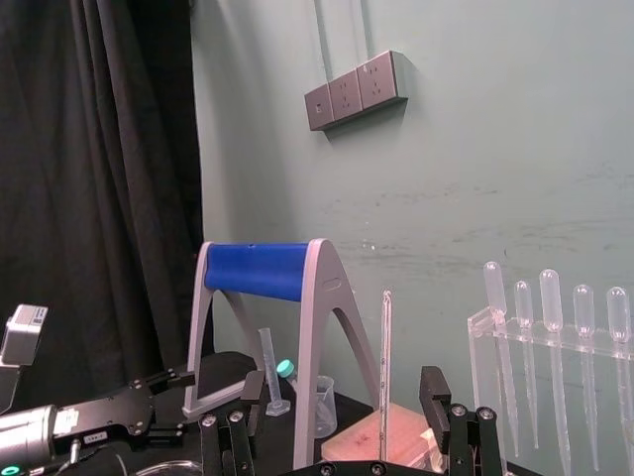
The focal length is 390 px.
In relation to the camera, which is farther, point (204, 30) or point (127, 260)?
point (204, 30)

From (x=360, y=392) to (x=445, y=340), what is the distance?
322 millimetres

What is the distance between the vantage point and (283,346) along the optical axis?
1241 mm

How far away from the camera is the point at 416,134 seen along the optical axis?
0.75 m

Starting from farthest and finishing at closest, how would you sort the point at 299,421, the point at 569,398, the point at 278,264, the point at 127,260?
1. the point at 127,260
2. the point at 569,398
3. the point at 278,264
4. the point at 299,421

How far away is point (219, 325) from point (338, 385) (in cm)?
64.4

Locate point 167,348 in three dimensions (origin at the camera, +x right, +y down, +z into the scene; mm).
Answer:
(-392, 267, 995)

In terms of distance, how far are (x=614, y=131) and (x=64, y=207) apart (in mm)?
1269

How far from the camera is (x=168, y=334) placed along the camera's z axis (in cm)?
98.9

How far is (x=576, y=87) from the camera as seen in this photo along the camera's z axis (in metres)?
0.54

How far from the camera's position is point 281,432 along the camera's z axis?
55.5 centimetres

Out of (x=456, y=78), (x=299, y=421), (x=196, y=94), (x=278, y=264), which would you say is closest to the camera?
(x=299, y=421)

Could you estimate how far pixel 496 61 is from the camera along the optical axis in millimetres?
617

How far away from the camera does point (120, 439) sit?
419mm

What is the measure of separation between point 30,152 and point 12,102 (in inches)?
5.30

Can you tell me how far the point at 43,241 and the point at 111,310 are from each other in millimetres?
269

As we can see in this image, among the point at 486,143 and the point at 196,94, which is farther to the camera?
the point at 196,94

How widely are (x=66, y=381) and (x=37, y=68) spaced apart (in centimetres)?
89.2

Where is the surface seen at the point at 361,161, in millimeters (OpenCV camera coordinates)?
(90, -186, 875)

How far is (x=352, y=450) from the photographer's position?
16.15 inches

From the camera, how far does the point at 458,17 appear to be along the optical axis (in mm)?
650

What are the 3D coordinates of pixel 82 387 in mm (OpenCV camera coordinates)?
(-705, 423, 1144)

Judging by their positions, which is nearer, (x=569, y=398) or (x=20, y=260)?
(x=569, y=398)
